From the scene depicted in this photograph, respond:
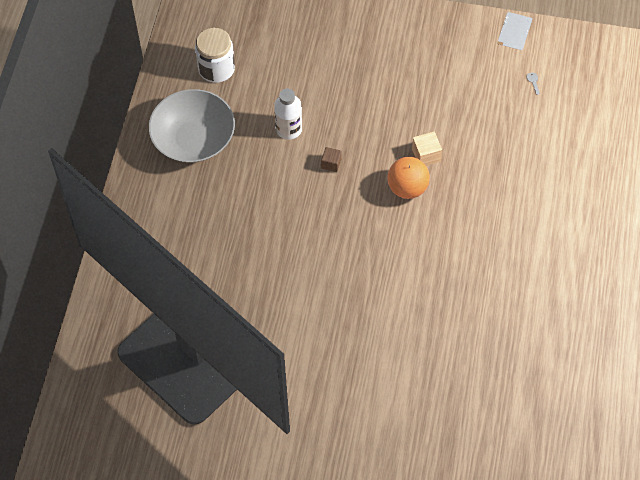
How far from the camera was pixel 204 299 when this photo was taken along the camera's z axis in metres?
2.313

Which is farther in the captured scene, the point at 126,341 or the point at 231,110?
the point at 231,110

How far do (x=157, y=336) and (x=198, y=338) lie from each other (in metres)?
0.224

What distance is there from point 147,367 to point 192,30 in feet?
2.517

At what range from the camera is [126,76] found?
11.129 feet

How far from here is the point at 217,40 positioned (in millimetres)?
2922

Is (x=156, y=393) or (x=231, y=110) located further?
(x=231, y=110)

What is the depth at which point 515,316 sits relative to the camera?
2.734m

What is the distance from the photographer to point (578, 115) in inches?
115.89

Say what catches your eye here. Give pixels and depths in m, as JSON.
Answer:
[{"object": "jar", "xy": [214, 55], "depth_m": 2.907}, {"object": "cube", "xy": [331, 159], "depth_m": 2.862}]

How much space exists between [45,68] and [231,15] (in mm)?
469

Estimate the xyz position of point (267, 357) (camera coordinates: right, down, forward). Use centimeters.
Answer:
(-8.1, 18.2, 227.4)

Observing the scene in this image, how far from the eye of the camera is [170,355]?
2.692 metres

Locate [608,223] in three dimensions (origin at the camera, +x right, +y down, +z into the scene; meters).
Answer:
(0.556, -0.032, 2.825)

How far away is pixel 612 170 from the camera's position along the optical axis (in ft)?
9.455

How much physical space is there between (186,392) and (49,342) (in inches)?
22.61

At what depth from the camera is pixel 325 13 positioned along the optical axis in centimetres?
307.0

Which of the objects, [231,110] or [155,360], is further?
[231,110]
